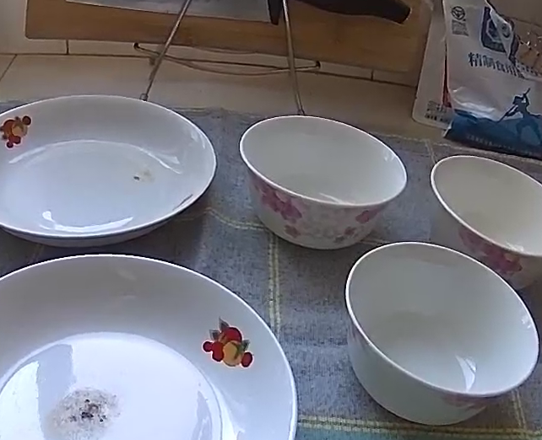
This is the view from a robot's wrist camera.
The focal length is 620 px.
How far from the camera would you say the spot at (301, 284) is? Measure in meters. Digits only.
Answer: 0.396
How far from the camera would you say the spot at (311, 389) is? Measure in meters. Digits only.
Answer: 0.330
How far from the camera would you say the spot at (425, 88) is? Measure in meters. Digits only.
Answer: 0.625
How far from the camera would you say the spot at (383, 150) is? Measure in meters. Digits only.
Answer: 0.443
